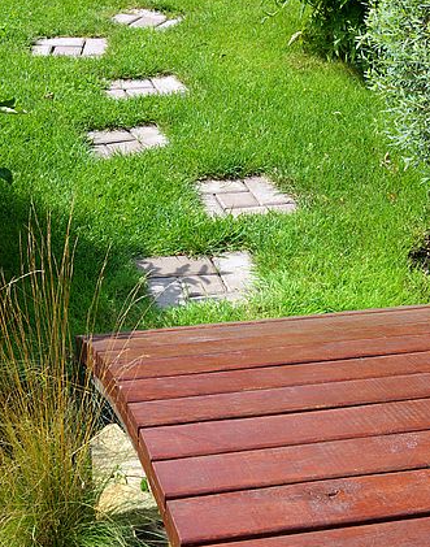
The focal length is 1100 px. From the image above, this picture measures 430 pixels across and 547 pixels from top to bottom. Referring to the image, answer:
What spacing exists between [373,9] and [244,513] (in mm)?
3389

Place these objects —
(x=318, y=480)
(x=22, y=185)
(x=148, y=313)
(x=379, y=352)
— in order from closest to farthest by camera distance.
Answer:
(x=318, y=480) < (x=379, y=352) < (x=148, y=313) < (x=22, y=185)

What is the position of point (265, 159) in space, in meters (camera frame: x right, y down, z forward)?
(0.27, -0.62, 5.98)

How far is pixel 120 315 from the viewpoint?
4.48 meters

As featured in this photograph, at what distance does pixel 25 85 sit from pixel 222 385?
4193 mm

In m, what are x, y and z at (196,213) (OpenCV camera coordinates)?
(-0.09, -0.29, 5.34)

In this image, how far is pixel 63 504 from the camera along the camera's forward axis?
295 cm

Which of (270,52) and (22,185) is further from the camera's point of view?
(270,52)

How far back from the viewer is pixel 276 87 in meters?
6.92

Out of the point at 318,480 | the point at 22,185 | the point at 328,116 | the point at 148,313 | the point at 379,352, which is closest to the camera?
the point at 318,480

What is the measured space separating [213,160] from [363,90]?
1.48m

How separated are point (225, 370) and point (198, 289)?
1.58m

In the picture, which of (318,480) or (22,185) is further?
(22,185)

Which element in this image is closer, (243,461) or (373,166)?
(243,461)

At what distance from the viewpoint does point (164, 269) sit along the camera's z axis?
4.94m

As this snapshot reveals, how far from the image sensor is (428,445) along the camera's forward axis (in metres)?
2.74

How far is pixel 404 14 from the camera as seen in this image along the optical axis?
15.9 ft

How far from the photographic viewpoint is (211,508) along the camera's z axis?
8.16 feet

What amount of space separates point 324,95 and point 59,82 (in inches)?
64.5

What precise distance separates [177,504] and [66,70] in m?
5.00

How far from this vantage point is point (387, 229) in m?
5.31

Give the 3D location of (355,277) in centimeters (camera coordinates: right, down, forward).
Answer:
(62, 2, 489)

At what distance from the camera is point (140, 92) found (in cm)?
686
